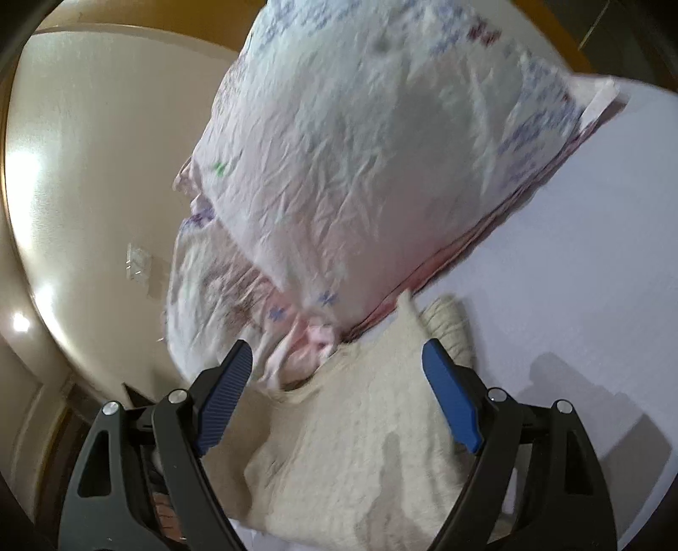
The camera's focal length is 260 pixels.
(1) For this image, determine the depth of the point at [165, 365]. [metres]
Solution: Around 0.863m.
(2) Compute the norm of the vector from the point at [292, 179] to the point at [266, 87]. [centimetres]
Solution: Around 8.8cm.
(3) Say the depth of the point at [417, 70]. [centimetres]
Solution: Around 12.6cm.
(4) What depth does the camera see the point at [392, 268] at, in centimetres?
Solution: Around 23.4cm.
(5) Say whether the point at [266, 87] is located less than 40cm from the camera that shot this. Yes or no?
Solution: Yes.
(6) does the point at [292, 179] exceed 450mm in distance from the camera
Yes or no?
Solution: No.
